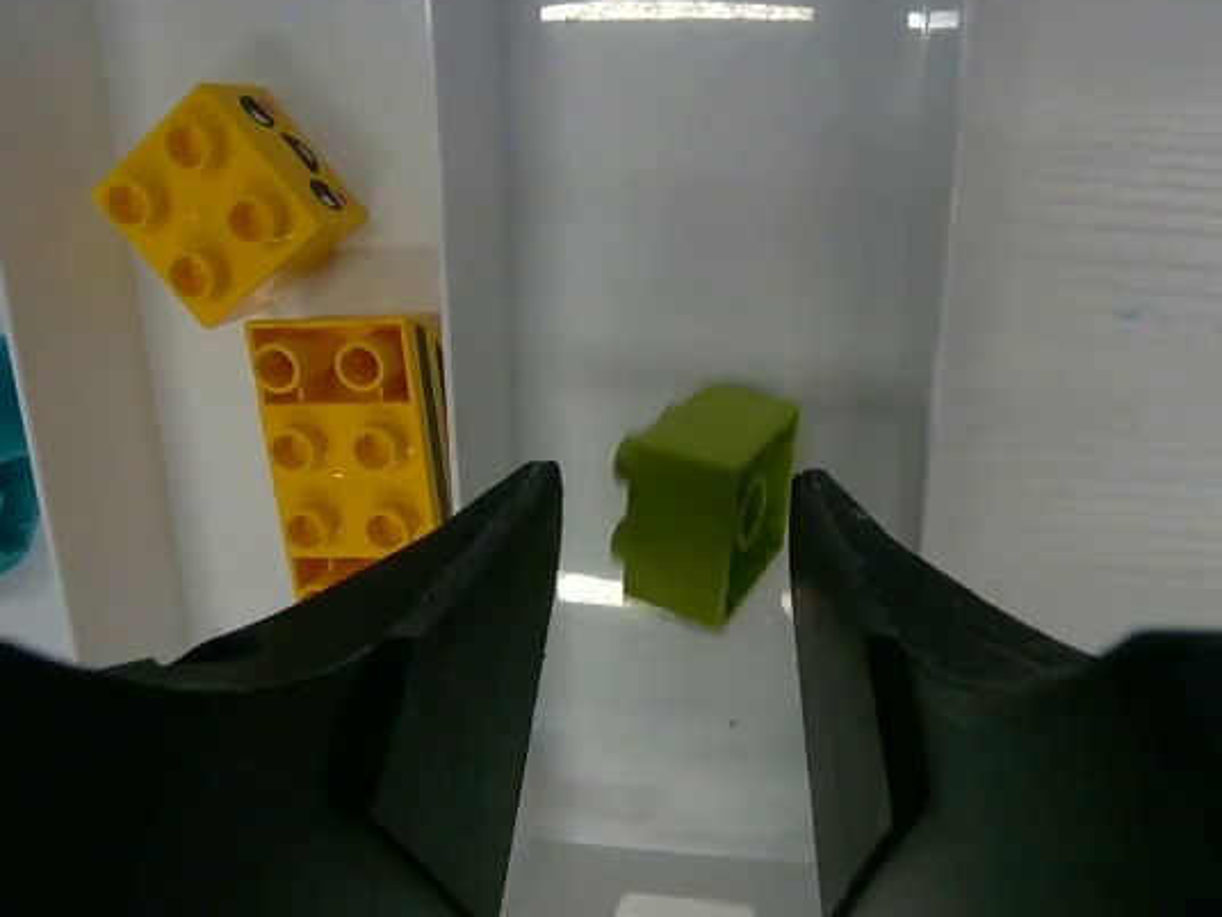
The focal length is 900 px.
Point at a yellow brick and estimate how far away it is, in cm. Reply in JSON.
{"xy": [226, 199], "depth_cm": 15.4}
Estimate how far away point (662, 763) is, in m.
0.200
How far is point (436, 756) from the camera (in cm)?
8.6
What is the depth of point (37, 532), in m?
0.200
